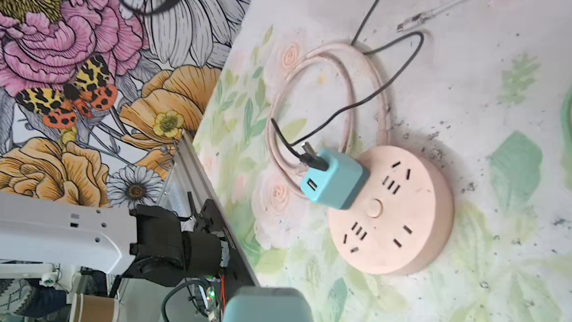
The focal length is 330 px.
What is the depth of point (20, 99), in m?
0.549
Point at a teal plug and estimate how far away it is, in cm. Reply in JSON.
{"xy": [333, 186], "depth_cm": 26.6}
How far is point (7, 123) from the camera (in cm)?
56.0
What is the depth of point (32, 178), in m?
0.629
